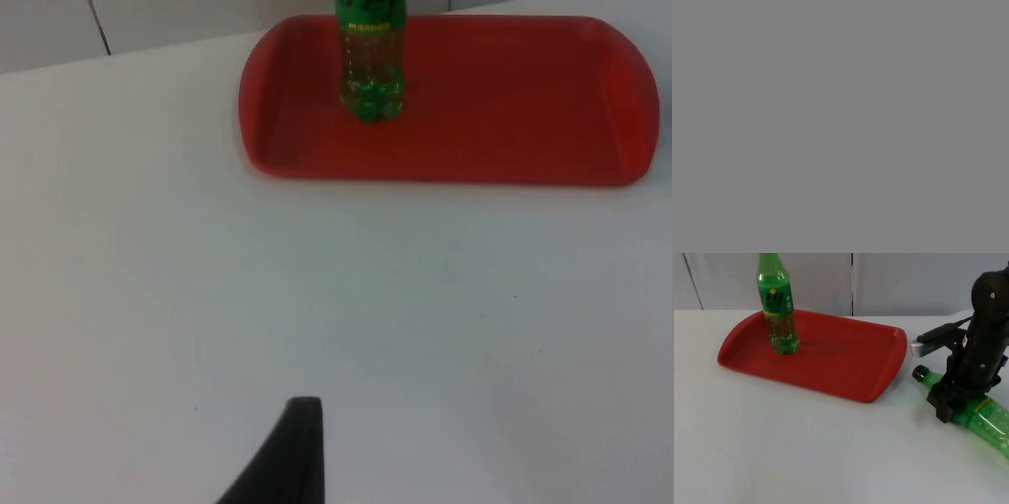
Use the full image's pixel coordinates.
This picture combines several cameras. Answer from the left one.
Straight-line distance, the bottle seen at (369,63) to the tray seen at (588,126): 212 mm.
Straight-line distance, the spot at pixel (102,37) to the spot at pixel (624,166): 544 mm.
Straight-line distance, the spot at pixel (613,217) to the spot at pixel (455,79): 221 mm.
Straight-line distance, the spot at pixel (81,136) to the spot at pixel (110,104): 53 mm.
